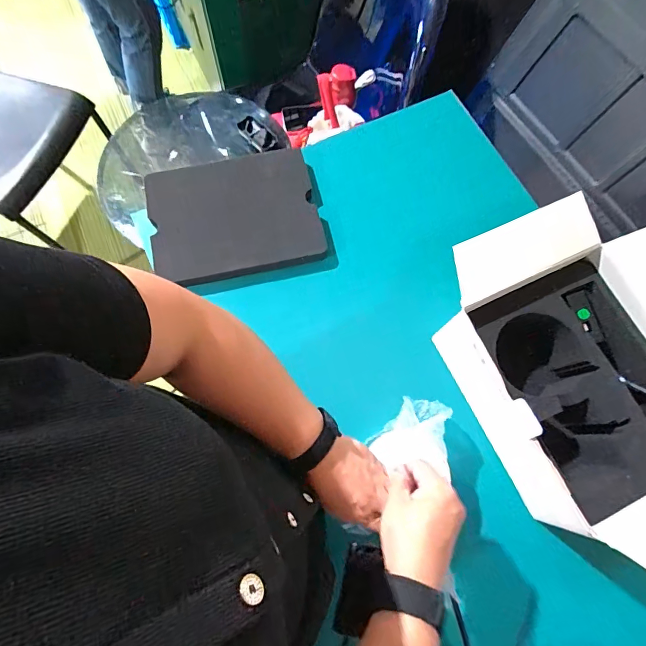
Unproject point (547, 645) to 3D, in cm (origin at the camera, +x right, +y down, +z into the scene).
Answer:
(27.0, 38.8, 47.2)

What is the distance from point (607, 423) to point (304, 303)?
1.344 ft

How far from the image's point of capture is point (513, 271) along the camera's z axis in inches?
18.09

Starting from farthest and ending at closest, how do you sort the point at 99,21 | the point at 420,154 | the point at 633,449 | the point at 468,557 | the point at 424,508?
1. the point at 99,21
2. the point at 420,154
3. the point at 468,557
4. the point at 633,449
5. the point at 424,508

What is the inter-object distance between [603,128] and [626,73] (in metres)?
0.088

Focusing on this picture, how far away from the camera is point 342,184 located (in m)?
0.640

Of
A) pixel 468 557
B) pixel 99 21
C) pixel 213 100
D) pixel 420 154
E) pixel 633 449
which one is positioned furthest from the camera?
pixel 99 21

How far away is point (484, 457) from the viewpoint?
0.510 m

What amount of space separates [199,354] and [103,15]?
140.6 centimetres

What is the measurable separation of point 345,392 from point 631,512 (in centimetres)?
34.5

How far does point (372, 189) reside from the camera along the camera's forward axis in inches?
25.35

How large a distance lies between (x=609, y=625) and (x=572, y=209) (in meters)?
0.500

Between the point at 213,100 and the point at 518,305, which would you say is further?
the point at 213,100

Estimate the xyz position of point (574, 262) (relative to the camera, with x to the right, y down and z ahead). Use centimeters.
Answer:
(32.4, -7.7, 50.4)

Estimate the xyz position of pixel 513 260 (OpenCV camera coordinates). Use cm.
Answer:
(22.3, -7.3, 45.9)

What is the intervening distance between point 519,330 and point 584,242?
0.425 ft

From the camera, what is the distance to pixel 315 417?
373mm

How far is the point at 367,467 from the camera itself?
40.2cm

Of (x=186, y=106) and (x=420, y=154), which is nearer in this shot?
(x=420, y=154)

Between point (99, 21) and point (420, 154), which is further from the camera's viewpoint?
point (99, 21)

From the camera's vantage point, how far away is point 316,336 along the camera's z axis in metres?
0.588

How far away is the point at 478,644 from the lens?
1.531 ft

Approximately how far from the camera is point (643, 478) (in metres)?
0.431
